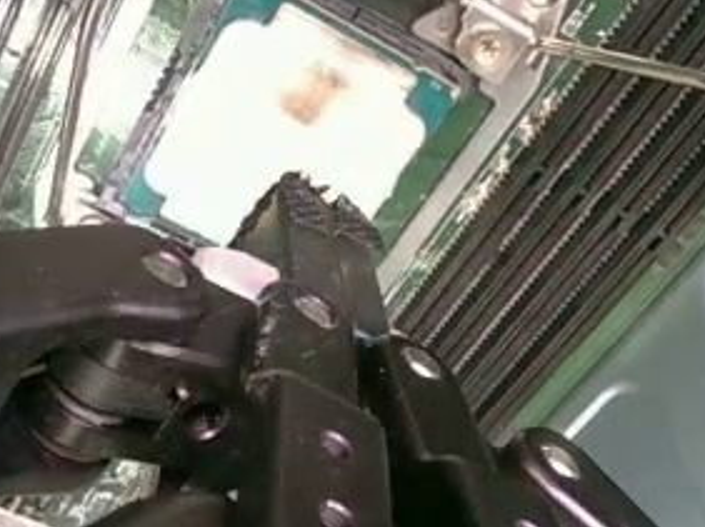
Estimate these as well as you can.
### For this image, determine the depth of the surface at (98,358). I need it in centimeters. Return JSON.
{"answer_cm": 10.1}

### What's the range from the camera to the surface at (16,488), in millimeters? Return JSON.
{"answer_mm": 101}

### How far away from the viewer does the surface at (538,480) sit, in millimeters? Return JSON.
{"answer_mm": 117}

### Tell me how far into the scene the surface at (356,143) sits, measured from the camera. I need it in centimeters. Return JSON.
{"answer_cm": 18.9}

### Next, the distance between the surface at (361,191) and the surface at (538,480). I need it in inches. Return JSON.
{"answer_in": 3.5}

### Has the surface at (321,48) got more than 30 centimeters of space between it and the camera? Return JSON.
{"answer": false}

